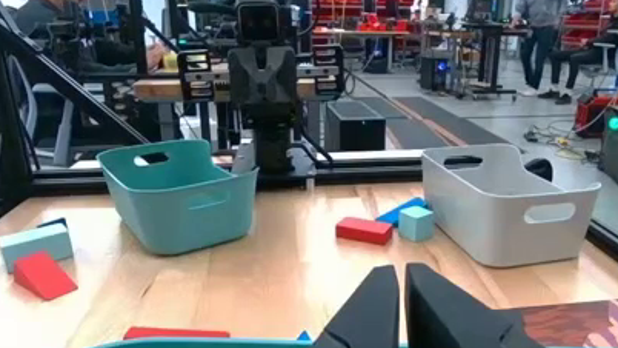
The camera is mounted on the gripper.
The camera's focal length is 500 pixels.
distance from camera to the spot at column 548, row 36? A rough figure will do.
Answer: 4845 millimetres.
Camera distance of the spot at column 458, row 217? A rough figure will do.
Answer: 533 millimetres.
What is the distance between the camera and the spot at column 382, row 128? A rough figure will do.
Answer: 2518 millimetres.
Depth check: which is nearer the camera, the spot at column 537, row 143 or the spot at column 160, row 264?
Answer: The spot at column 160, row 264.
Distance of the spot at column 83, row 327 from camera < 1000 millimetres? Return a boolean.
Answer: True
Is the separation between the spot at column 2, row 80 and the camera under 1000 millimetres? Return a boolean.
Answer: True
